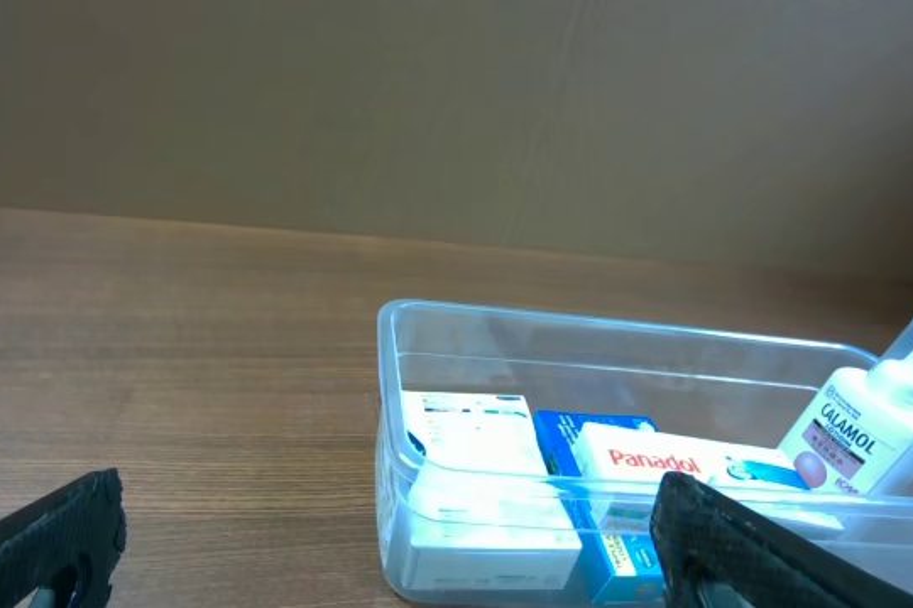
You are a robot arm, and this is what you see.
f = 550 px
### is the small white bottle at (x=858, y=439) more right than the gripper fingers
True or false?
True.

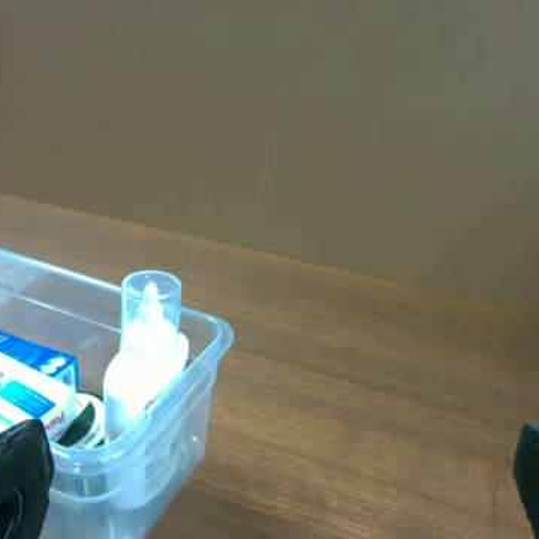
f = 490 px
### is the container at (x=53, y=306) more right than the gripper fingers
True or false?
False.

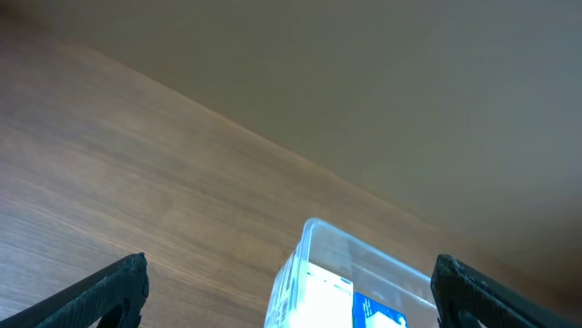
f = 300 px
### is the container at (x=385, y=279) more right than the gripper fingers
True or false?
True.

